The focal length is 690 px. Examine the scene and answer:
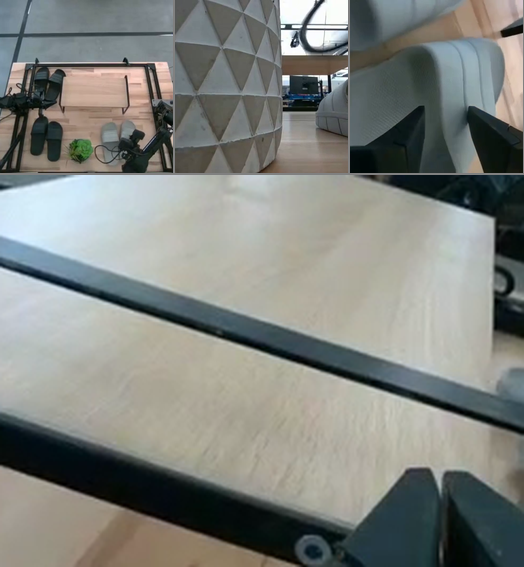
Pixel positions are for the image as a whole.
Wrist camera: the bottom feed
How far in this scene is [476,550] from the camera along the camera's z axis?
77mm

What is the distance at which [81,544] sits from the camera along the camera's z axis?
0.353 m

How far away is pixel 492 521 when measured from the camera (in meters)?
0.080

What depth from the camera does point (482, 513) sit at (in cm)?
8.3

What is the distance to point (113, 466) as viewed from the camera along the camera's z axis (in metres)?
0.153
